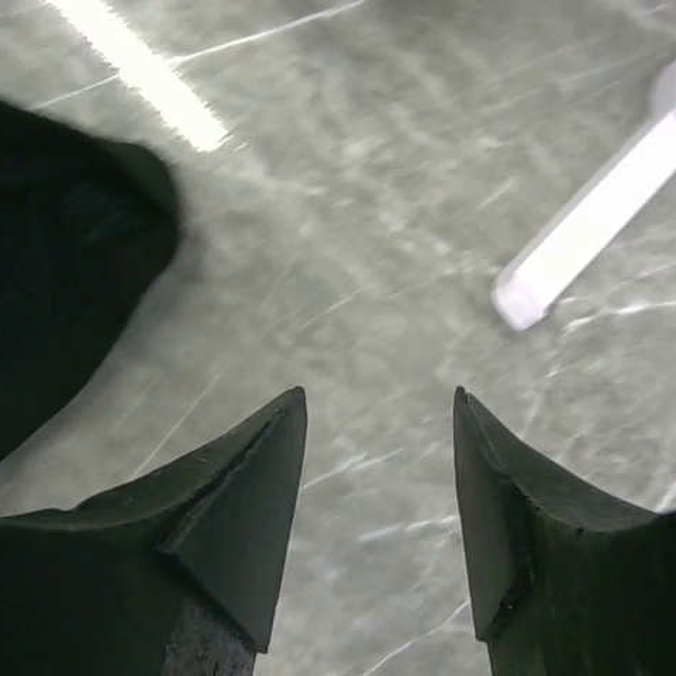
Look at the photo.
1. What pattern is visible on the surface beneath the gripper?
Marble-like white veining
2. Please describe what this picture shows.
Two dark gripper fingers extend over a grey veined surface, with a pale elongated object at the right and a black item at the left.
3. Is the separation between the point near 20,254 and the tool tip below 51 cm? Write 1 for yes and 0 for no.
1
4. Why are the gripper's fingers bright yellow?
They are not yellow; they are dark grey or black.
